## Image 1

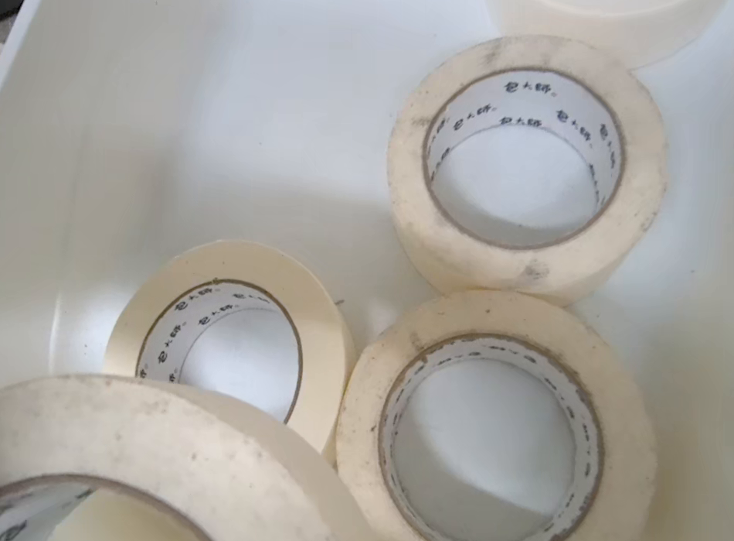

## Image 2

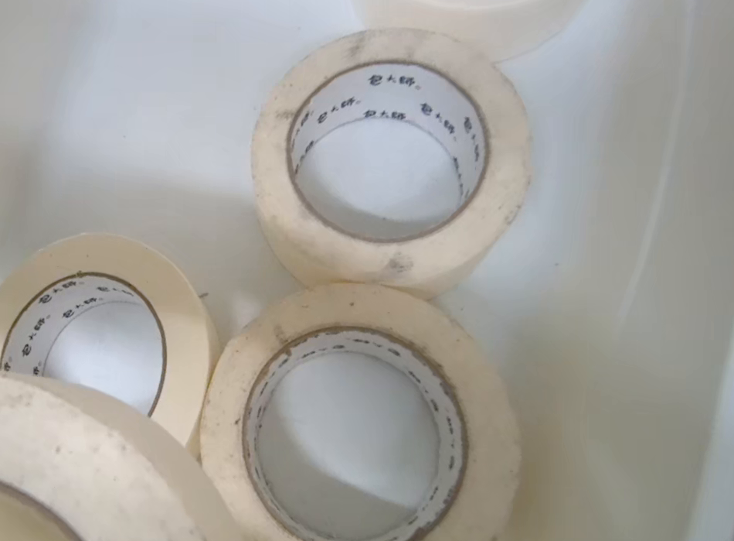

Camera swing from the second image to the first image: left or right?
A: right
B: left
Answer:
B
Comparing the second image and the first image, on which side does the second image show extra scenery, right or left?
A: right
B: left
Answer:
A
